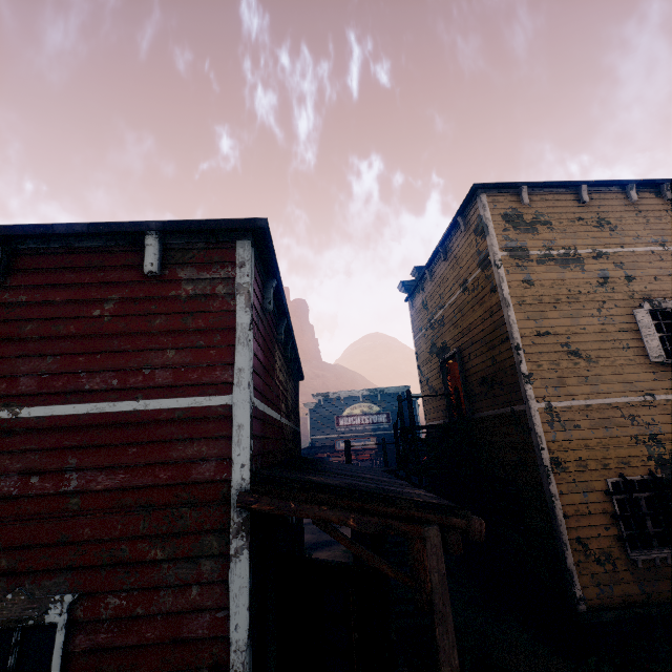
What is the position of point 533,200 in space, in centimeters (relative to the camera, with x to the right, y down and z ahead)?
(566, -389, 961)

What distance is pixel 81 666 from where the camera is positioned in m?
2.91

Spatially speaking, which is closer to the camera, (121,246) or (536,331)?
(121,246)

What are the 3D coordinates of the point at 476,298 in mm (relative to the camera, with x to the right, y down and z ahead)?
(4221, -1122, 10117)

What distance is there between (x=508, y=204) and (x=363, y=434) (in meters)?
24.1

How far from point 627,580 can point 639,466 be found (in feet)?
7.62

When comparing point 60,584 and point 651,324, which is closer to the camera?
point 60,584

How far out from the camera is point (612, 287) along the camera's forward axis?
8852 mm

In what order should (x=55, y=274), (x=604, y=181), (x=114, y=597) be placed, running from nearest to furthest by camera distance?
1. (x=114, y=597)
2. (x=55, y=274)
3. (x=604, y=181)

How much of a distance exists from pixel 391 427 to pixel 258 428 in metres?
27.3

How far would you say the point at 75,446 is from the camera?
343cm

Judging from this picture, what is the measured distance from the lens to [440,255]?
12.7 m

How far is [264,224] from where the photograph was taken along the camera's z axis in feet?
13.4

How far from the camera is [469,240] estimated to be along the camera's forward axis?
10.3m

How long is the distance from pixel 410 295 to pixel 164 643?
15057mm

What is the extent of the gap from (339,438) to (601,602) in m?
24.3

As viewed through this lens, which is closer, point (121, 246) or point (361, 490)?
point (361, 490)

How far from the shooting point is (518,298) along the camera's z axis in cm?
864

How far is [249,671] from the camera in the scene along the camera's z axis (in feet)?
9.78

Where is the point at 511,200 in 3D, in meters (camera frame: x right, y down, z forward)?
(5.01, -3.88, 9.58)

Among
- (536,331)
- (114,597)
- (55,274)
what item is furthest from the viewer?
(536,331)

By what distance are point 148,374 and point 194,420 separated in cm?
74

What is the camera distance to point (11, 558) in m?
3.12
